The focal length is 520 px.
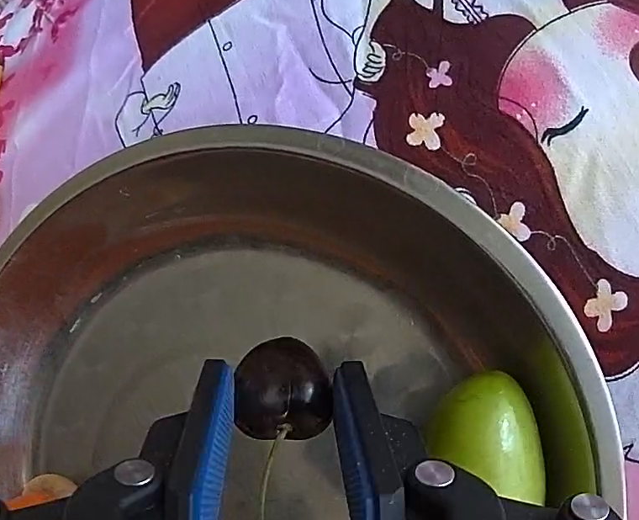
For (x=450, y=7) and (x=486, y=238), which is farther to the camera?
(x=450, y=7)

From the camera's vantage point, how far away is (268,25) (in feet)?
0.640

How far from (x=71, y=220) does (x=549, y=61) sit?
17.2 centimetres

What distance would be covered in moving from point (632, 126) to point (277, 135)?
0.111 metres

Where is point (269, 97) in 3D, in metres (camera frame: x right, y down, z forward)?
(-0.018, -0.061, 0.185)

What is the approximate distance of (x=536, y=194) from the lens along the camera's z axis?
145mm

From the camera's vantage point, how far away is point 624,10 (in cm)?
14.4

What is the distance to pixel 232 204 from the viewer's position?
0.540ft

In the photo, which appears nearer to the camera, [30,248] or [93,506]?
[93,506]

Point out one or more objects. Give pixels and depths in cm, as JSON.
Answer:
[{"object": "bowl", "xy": [380, 319], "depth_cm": 15.5}, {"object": "dark cherry", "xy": [282, 396], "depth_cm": 12.6}]

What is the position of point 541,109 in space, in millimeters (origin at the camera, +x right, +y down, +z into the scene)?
(71, -46, 148)

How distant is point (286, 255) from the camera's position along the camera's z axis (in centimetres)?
16.8

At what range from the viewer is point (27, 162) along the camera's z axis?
0.736 ft

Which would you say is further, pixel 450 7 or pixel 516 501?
pixel 450 7

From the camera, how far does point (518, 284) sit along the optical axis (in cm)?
11.8

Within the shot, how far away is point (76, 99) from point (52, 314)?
0.358 feet

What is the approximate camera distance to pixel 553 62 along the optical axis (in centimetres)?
14.9

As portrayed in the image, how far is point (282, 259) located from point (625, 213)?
11.0 centimetres
